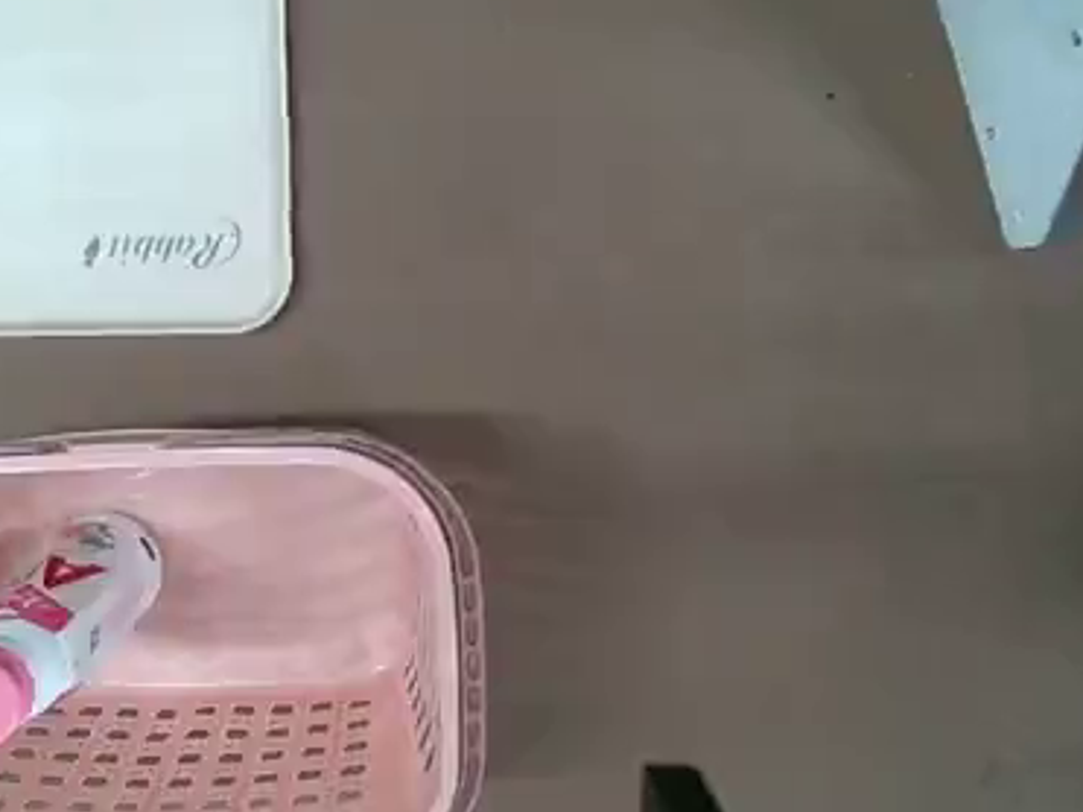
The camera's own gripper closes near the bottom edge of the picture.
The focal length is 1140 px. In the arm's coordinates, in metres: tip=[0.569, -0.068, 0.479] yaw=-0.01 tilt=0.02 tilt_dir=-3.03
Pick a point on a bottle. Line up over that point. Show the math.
Bottle: at (36, 644)
Spot straight below the gripper: (396, 392)
Gap right in the image ≈ -0.150 m
Gap up in the image ≈ -0.089 m
Image right, in the arm's axes = (cos(yaw), sin(yaw)) = (cos(-0.01), sin(-0.01)) = (1.000, -0.010)
Image up, in the arm's axes = (-sin(yaw), cos(yaw)) = (0.010, 1.000)
Move = gap right × image right + gap up × image up = -0.150 × (1.000, -0.010) + (-0.089) × (0.010, 1.000) = (-0.151, -0.087) m
Target = tip + move = (0.569, -0.068) + (-0.151, -0.087) = (0.418, -0.155) m
Distance to move = √((-0.151)² + (-0.087)²) = 0.174 m
Lined up already (within 0.02 m)? 0.174 ≥ 0.02, so no
